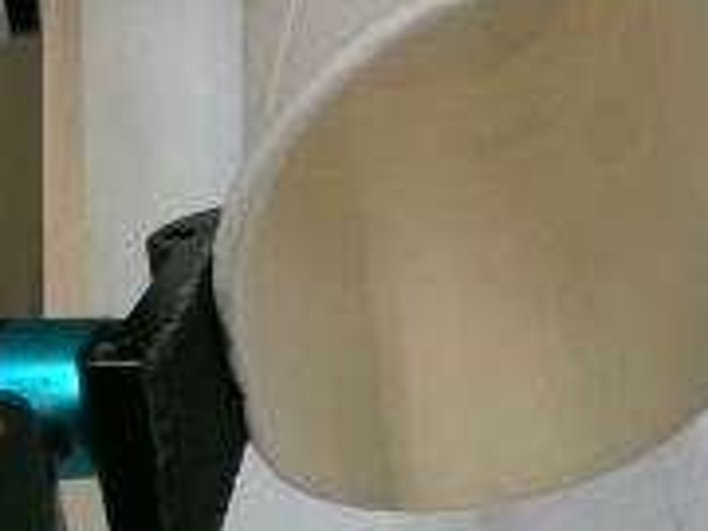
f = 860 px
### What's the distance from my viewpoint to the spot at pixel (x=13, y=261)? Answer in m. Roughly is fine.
Roughly 0.37 m.

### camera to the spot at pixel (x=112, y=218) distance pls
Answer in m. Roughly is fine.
Approximately 0.25 m.

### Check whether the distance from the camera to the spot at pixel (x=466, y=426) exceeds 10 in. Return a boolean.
False

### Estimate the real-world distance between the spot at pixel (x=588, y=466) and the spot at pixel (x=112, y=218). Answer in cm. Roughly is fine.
roughly 18 cm

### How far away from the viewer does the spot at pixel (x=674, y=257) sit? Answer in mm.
98 mm or so.

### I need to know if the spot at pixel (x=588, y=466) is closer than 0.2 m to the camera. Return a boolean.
True

